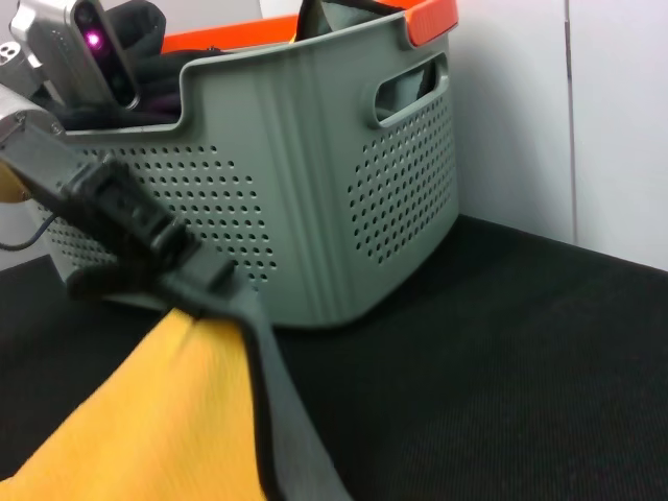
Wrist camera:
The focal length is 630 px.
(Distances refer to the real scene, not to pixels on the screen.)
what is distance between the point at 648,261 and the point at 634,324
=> 144 mm
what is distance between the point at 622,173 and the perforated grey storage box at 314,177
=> 268 mm
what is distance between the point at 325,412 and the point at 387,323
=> 100 mm
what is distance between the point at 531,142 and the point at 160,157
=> 325 mm
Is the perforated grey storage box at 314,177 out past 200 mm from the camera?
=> yep
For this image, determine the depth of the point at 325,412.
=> 364 mm
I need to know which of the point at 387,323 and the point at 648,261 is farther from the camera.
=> the point at 648,261
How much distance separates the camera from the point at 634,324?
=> 398 mm
